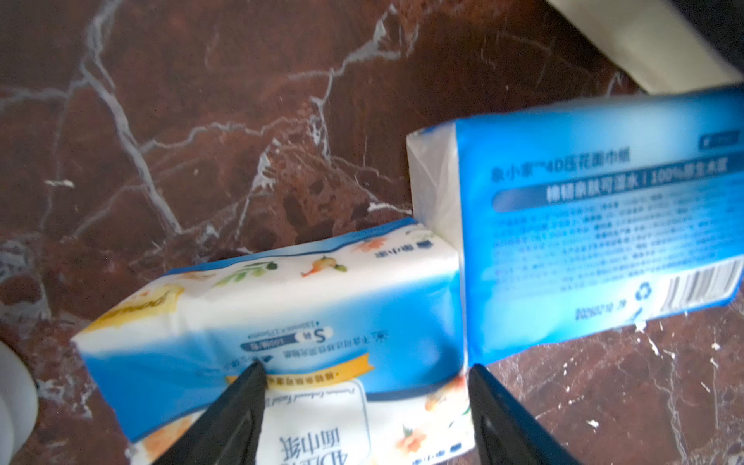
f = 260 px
- required vertical TCP shift to the blue tissue pack at 596,233, wrist frame: up by 4.5 cm
- required vertical TCP shift to the flowered tissue pack at 282,322, wrist frame: up by 2.0 cm
- the blue tissue pack at 596,233 offset left or right of the gripper: right by 8.2 cm
- the flowered tissue pack at 282,322 horizontal side vs hand: left
